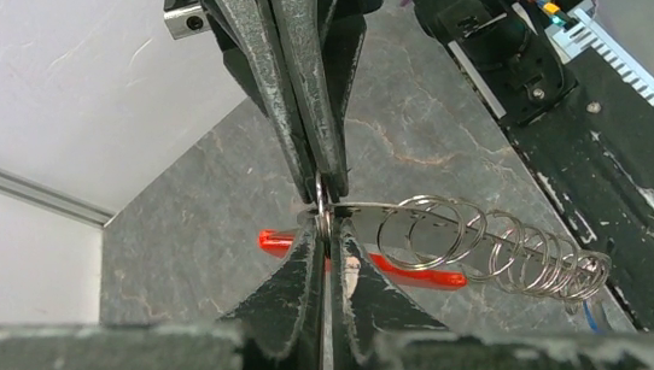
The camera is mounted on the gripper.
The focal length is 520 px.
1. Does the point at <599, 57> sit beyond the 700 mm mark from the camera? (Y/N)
N
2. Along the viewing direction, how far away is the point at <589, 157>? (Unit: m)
That's 0.458 m.
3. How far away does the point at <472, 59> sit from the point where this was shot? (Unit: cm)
55.4 cm.
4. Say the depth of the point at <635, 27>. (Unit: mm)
About 476 mm from the camera.
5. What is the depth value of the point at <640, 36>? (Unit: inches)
It's about 18.5 in away.
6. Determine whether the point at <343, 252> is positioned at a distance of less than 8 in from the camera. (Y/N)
Y
